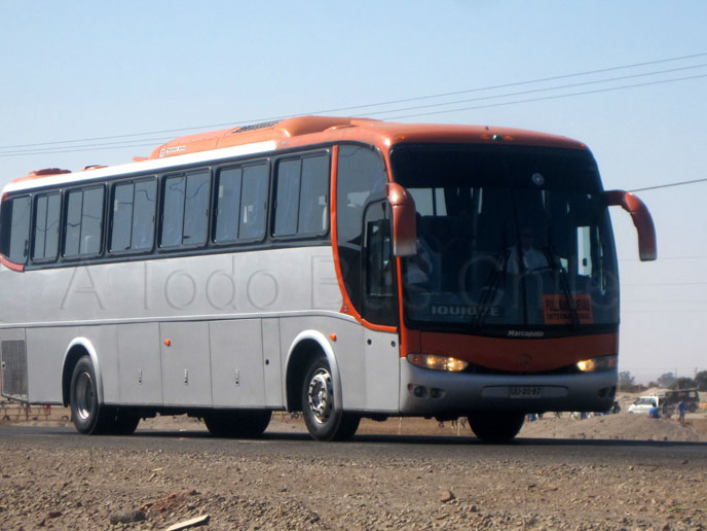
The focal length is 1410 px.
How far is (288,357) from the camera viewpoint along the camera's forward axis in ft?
57.8

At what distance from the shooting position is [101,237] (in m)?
21.3

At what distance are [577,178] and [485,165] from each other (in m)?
1.23

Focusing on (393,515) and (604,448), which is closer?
(393,515)

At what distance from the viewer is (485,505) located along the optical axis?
981cm

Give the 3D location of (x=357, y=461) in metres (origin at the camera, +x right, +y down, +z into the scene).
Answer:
(0.03, 1.88, 13.45)

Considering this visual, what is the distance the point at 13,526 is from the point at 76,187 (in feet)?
38.1

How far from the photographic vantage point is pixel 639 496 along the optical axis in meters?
10.1

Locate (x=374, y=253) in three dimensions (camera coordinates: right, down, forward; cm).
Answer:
(24, -13, 1596)

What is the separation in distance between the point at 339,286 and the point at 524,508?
713cm

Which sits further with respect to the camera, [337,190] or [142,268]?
[142,268]

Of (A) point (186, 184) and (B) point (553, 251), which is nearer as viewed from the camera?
(B) point (553, 251)

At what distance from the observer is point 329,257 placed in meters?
16.7

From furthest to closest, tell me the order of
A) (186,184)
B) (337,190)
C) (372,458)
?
(186,184), (337,190), (372,458)

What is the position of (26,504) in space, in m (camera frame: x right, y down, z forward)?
(-2.76, 2.01, 11.79)

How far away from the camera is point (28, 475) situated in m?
14.0

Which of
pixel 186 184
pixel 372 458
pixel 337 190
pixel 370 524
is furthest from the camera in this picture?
pixel 186 184

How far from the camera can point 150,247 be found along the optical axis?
2027 centimetres

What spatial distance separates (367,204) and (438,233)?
3.05 ft

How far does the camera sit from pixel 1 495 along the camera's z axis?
40.3 feet

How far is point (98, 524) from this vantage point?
34.9 feet

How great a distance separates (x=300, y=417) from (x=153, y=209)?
4818 cm

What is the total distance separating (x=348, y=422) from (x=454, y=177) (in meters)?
3.32
